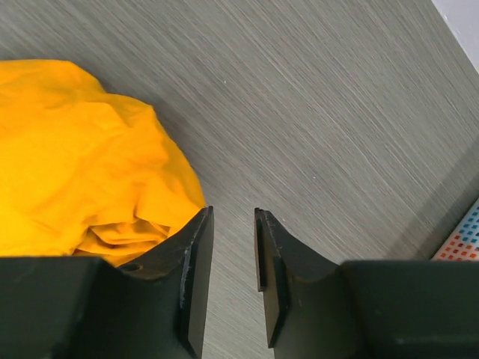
### Should the end effector go left or right so it's aligned with the cloth seen at (97, 182)?
left

### From where this photo was taken, how far away is the cloth seen at (97, 182)? Round it. Don't use digits.
nine inches

